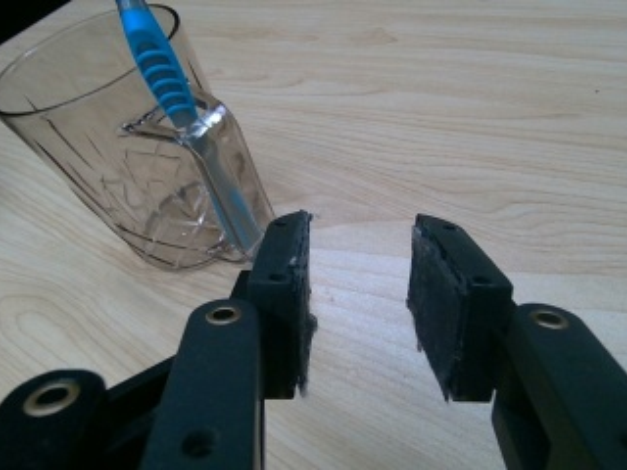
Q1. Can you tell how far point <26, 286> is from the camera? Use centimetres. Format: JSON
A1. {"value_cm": 24.1}

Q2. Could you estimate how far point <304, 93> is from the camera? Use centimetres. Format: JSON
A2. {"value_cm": 29.7}

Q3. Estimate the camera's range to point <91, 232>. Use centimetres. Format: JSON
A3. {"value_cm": 25.7}

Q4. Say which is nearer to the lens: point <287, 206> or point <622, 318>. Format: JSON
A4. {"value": "point <622, 318>"}

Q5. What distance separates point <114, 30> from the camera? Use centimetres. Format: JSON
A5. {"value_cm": 19.1}

